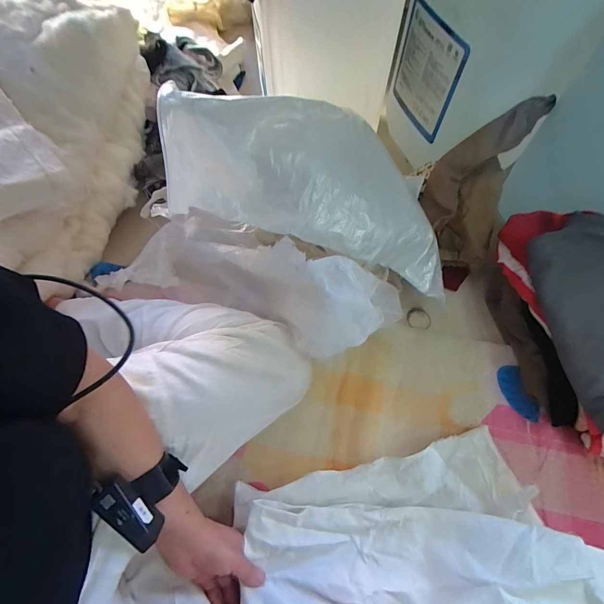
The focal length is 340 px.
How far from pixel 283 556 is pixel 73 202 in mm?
611

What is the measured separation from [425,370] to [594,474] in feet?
0.912

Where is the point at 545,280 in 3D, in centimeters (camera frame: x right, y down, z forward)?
(38.1, -3.4, 53.6)

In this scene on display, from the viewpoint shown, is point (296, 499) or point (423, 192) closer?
point (296, 499)

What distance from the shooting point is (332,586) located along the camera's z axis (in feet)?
1.343

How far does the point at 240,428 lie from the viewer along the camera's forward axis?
1.488 ft

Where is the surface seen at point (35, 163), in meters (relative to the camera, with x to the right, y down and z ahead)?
(-0.398, -0.206, 0.512)

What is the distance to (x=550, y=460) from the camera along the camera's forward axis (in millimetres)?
526

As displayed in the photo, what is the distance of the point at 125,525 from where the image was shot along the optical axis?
1.043 ft

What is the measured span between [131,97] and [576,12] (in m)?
0.751

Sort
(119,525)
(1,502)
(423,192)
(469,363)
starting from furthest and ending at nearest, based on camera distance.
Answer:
(423,192) > (469,363) > (119,525) > (1,502)

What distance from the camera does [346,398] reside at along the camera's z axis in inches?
22.28

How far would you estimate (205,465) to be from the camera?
0.430 metres

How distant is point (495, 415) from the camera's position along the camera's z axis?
0.555 m

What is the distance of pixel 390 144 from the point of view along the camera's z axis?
79.3 centimetres

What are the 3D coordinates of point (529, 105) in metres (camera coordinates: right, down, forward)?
(0.367, -0.318, 0.554)

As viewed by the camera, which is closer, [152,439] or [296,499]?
[152,439]

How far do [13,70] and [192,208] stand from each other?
409 millimetres

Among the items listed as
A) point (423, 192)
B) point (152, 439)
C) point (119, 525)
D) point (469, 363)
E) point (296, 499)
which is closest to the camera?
point (119, 525)

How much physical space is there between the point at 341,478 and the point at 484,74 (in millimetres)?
667

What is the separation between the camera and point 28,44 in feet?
1.836

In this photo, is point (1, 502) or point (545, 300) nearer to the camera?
point (1, 502)

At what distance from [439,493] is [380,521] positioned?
3.73 inches
